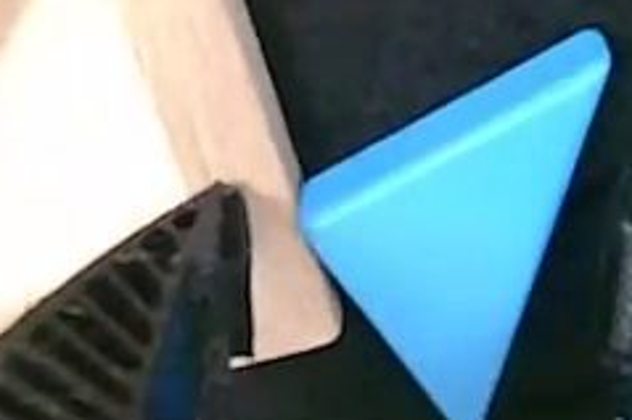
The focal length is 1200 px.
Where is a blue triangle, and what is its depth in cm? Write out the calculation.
Position in the image: (429, 223)
Edges: (337, 165), (546, 240)
Apparent span = √((546 - 337)² + (240 - 165)²) = 222 px
True span ≈ 2.3 cm
Distance = focal length · true span / apparent span = 1200 · 2.3 / 222 = 12.4 cm
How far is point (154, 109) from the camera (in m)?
0.125
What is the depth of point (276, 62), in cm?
12.3
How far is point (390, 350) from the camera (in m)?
0.138
